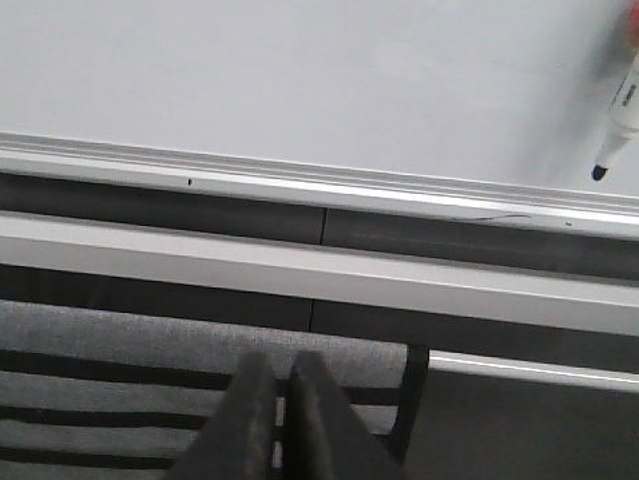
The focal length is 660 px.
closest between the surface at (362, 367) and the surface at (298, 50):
the surface at (298, 50)
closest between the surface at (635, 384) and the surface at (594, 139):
the surface at (594, 139)
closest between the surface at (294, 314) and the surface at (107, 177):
the surface at (107, 177)
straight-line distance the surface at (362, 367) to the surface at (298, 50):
0.180 m
